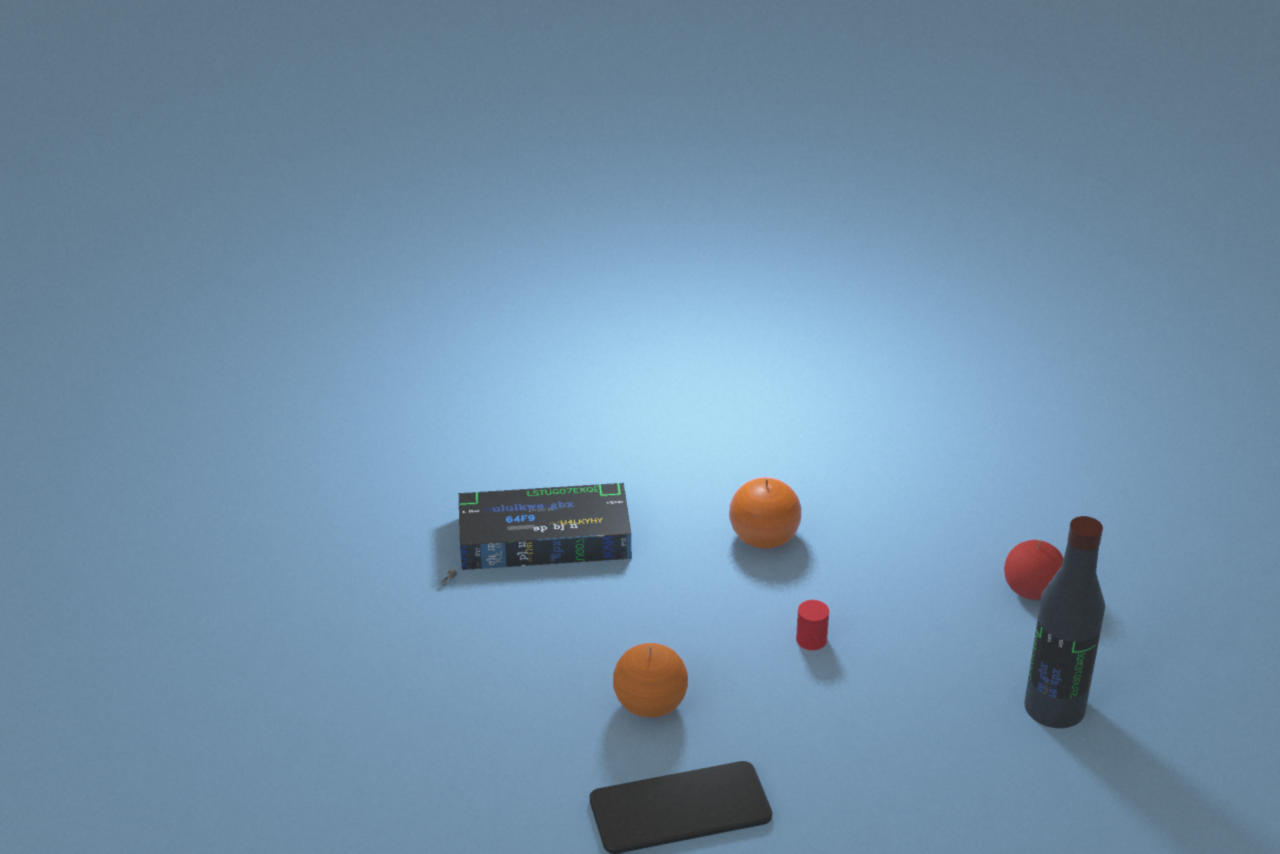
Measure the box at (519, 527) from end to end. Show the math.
Real span ≈ 18.5 cm
Edges: (459, 531), (629, 520)
Span in the image = √((629 − 459)² + (531 − 520)²) = 170 px
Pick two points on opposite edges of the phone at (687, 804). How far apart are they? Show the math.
Real span ≈ 16.1 cm
Edges: (596, 823), (763, 790)
Span in the image = √((763 − 596)² + (823 − 790)²) = 170 px
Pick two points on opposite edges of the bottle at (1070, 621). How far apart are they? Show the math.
Real span ≈ 5.8 cm
Edges: (1038, 616), (1101, 627)
Span in the image = √((1101 − 1038)² + (627 − 616)²) = 64 px
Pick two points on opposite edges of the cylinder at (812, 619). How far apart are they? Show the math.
Real span ≈ 5.0 cm
Edges: (811, 649), (814, 600)
Span in the image = √((814 − 811)² + (649 − 600)²) = 49 px
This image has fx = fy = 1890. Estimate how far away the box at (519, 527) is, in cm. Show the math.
Depth = focal length × real span ÷ span in the image = 1890 × 18.5 ÷ 170 = 205.7 cm
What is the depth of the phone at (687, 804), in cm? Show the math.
Depth = focal length × real span ÷ span in the image = 1890 × 16.1 ÷ 170 = 179.0 cm
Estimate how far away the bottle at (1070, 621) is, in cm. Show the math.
Depth = focal length × real span ÷ span in the image = 1890 × 5.8 ÷ 64 = 171.3 cm
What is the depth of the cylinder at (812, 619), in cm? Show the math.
Depth = focal length × real span ÷ span in the image = 1890 × 5.0 ÷ 49 = 192.9 cm
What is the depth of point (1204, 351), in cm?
237.4
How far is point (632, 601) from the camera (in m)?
2.00
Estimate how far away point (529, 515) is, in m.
2.06
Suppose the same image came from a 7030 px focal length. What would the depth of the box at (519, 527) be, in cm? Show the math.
Depth = focal length × real span ÷ span in the image = 7030 × 18.5 ÷ 170 = 765.0 cm
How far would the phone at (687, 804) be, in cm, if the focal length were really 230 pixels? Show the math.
Depth = focal length × real span ÷ span in the image = 230 × 16.1 ÷ 170 = 21.8 cm
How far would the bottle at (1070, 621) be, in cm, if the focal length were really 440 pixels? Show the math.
Depth = focal length × real span ÷ span in the image = 440 × 5.8 ÷ 64 = 39.9 cm
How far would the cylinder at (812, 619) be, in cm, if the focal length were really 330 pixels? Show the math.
Depth = focal length × real span ÷ span in the image = 330 × 5.0 ÷ 49 = 33.7 cm
